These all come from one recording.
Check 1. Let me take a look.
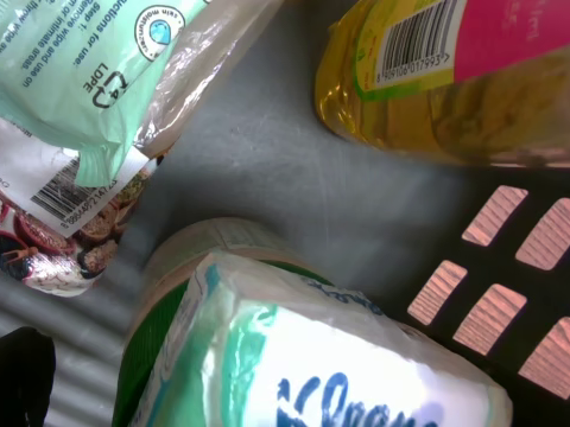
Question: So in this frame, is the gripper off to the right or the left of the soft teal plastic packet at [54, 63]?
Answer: Right.

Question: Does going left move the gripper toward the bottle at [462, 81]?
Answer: No.

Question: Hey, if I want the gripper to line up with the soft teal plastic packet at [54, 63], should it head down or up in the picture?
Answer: Up.

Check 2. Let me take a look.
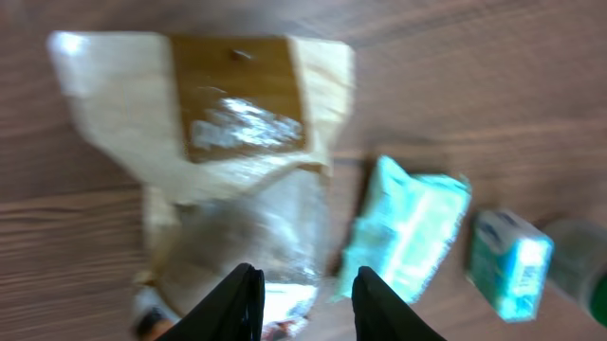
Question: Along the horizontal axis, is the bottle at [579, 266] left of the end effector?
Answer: No.

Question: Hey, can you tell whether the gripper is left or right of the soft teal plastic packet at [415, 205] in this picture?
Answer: Left.

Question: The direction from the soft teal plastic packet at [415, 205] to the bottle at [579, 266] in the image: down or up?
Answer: Down.

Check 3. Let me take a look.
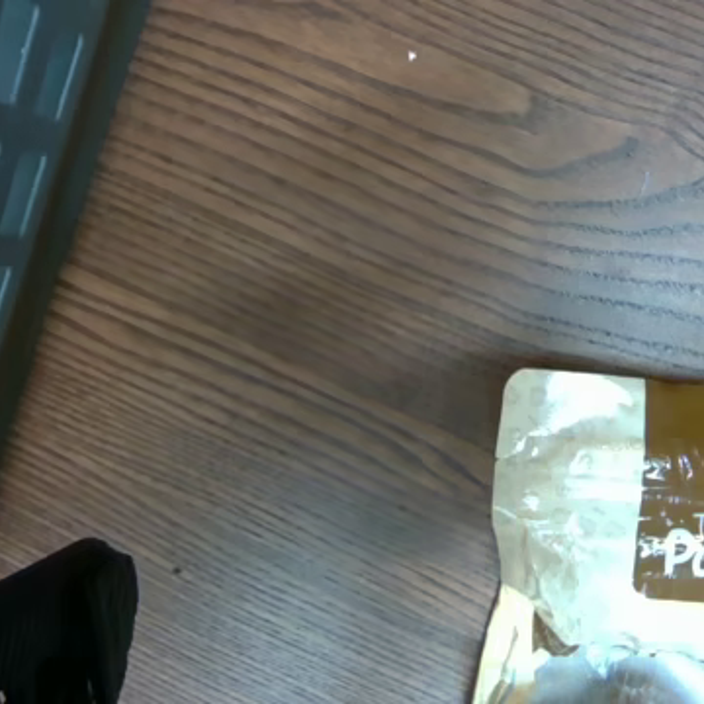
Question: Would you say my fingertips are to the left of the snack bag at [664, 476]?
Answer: Yes.

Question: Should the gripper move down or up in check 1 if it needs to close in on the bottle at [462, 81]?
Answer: Up.

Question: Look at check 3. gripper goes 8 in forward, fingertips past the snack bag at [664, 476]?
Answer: Yes.

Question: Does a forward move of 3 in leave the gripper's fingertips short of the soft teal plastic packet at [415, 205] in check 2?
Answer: Yes.

